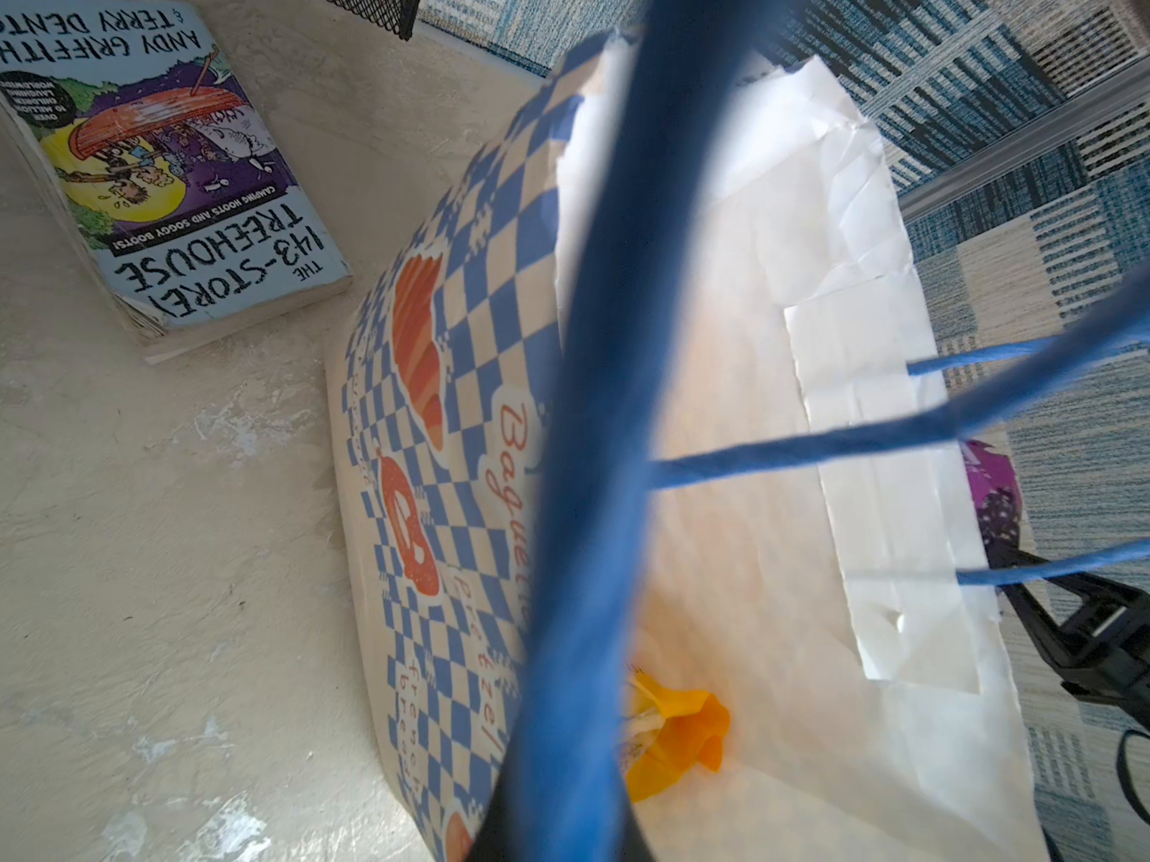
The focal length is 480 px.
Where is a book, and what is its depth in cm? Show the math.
Pixel: (142, 136)
Endpoints: (46, 199), (237, 81)
Size in pixels = √((237 − 46)² + (199 − 81)²) = 225 px
Real size ≈ 13.9 cm
Distance = focal length × real size / size in pixels = 480 × 13.9 / 225 = 29.7 cm
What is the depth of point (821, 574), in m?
0.230
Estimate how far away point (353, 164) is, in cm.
38.0
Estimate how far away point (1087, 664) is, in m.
0.319
